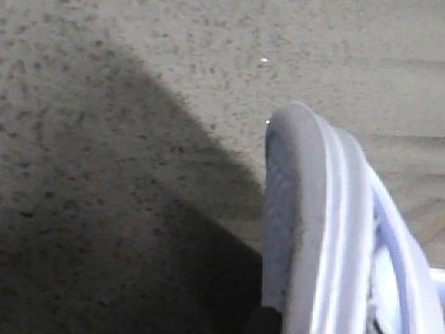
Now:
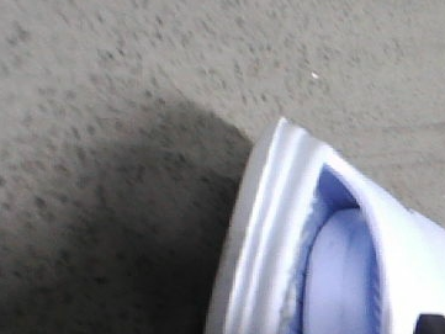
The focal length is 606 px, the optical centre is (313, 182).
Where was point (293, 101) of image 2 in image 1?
[241, 80]
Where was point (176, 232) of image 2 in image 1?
[108, 183]
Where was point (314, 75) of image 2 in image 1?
[264, 60]
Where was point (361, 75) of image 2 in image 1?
[308, 69]
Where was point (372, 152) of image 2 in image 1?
hidden
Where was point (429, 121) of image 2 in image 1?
[366, 125]
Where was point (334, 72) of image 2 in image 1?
[283, 60]
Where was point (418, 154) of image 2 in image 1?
hidden
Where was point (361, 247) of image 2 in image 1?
hidden
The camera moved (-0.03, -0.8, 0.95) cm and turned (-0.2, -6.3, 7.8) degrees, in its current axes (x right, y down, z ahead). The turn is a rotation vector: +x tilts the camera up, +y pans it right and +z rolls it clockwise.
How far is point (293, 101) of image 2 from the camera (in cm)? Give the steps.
Match in image 1: (241, 80)
Lens distortion: small
With the camera's turn undone = (241, 80) rotated by (0.2, 6.3, -7.8) degrees = (295, 85)
Shift in y = 85 − 101 = -16 px
Pixels from centre = 85 − 182 = -97 px
Depth = (focal length × move down − pixels from centre × move ahead) ÷ shift = (606 × (-0.8) − (-97) × 0.95) ÷ (-16) = (-484.8 − (-92.15)) ÷ (-16) = -392.65 ÷ (-16) = 24.5 cm
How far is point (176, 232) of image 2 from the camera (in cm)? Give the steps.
Match in image 1: (108, 183)
Lens distortion: small
With the camera's turn undone = (108, 183) rotated by (0.2, 6.3, -7.8) degrees = (181, 203)
Shift in y = 203 − 232 = -29 px
Pixels from centre = 203 − 182 = 21 px
Depth = (focal length × move down − pixels from centre × move ahead) ÷ shift = (606 × (-0.8) − 21 × 0.95) ÷ (-29) = (-484.8 − 19.95) ÷ (-29) = -504.75 ÷ (-29) = 17.4 cm
